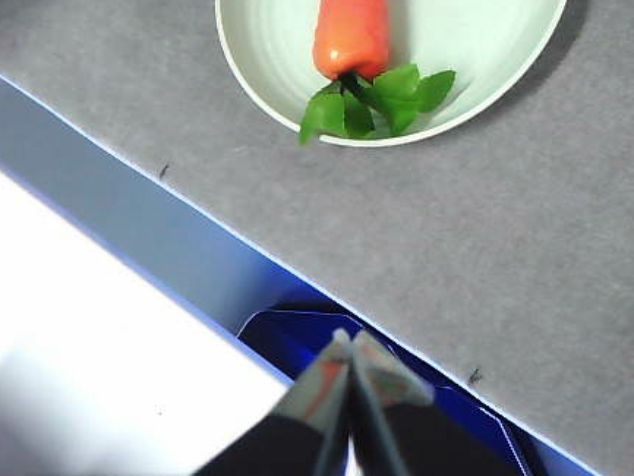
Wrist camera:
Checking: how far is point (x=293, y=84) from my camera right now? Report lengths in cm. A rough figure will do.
39
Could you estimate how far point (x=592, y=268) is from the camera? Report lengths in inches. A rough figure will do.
13
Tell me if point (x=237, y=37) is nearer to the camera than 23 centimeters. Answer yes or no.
no
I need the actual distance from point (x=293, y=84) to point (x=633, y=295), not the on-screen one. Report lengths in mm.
218
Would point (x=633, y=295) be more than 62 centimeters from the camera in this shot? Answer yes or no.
no
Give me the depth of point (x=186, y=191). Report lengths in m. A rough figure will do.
0.40
